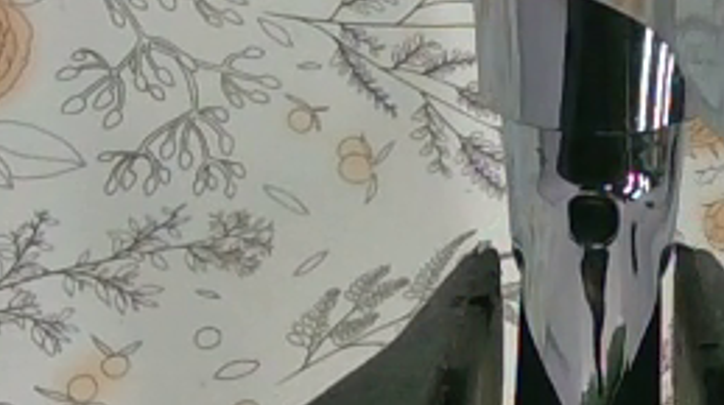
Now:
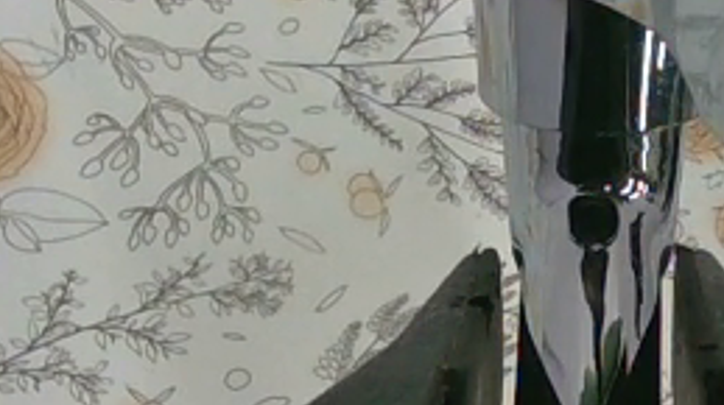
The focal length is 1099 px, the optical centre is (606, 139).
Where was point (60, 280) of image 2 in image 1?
[31, 220]
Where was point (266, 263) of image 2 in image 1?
[247, 221]
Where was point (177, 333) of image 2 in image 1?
[149, 285]
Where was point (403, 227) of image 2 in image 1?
[391, 196]
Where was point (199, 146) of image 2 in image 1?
[188, 93]
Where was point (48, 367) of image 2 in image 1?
[11, 309]
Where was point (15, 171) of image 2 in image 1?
out of view
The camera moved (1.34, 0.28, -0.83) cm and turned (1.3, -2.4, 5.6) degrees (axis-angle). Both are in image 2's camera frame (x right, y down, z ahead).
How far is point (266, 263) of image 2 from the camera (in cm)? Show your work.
Same point in image 1: (247, 221)
Lens distortion: small
Without the rotation = (247, 221) rotated by (-1.3, 2.4, -5.6) degrees = (307, 277)
Shift in x = 307 - 266 = 41 px
Pixels from centre = 307 - 606 = -299 px
Depth = (focal length * move right - pixels from centre * move ahead) / shift = (1099 * 1.34 - (-299) * (-0.83)) / 41 = (1472.66 - 248.17) / 41 = 1224.49 / 41 = 29.9 cm
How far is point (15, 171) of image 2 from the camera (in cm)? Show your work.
Same point in image 1: out of view, so can't triangulate
Depth ~ 28.5 cm
